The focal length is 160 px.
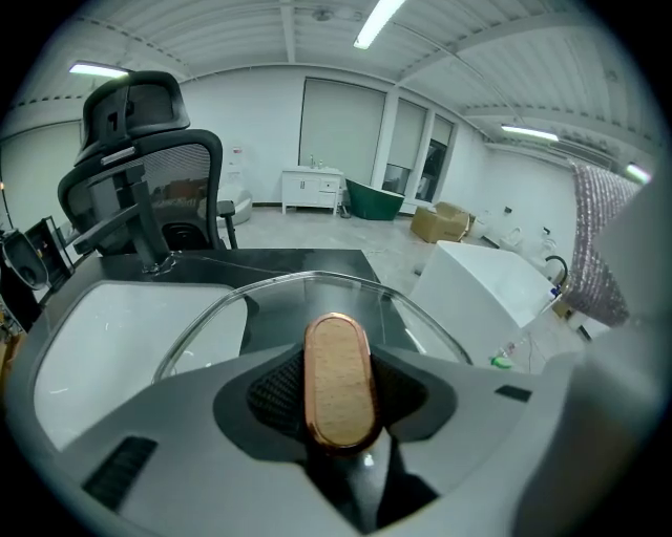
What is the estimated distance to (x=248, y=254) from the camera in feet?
0.86

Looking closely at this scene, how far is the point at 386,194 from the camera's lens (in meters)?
2.61

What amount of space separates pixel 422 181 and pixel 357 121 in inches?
79.44

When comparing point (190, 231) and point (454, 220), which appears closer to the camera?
point (190, 231)

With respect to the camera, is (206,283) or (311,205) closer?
(206,283)

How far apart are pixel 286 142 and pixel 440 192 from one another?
11.835ft

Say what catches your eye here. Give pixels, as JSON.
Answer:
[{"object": "glass pot lid", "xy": [316, 288]}]

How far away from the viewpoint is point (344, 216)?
2.84 meters

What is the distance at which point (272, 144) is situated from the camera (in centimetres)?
234.7

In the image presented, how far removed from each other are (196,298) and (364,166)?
11.774ft

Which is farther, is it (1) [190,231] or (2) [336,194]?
(2) [336,194]

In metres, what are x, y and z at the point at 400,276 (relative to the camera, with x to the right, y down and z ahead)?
(0.684, 0.102, 1.600)

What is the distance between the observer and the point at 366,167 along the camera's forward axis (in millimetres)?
2961

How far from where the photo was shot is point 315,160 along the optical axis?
2.74 meters

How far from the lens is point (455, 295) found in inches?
31.83

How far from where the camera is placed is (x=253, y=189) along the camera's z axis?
2.70 meters

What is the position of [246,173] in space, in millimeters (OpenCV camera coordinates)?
(-1690, -1766, 2505)

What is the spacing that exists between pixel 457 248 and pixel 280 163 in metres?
3.08
